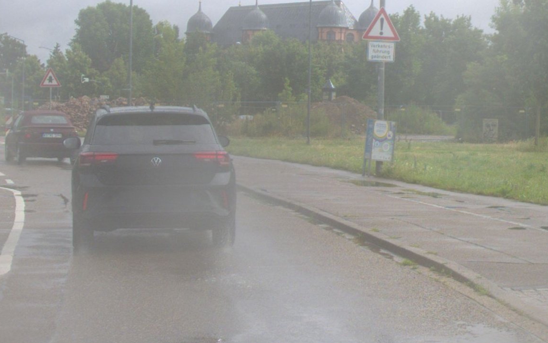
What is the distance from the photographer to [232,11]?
35.8 metres

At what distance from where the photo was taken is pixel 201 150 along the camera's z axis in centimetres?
1671

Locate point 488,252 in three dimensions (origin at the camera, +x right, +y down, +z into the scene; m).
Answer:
(2.09, 0.78, 15.87)

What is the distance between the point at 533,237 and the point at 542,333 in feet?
22.1

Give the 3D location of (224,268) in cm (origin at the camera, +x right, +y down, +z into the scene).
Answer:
(-51, 99, 1667)

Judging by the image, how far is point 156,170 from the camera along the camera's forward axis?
16.6 meters

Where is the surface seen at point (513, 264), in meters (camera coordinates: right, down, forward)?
(2.19, 0.84, 14.90)

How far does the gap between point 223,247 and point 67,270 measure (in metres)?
1.70

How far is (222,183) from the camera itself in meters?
16.7

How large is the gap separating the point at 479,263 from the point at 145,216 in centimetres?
354

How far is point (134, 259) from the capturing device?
649 inches

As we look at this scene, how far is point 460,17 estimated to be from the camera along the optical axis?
35545mm

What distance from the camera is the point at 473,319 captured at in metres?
12.1

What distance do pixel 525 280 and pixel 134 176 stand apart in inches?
183

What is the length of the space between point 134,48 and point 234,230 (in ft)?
6.91

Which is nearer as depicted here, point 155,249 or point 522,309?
point 522,309

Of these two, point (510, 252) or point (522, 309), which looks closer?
point (522, 309)

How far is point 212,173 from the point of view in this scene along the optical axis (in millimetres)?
16724

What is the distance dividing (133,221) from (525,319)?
19.1ft

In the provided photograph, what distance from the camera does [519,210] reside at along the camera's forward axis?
22.7 metres
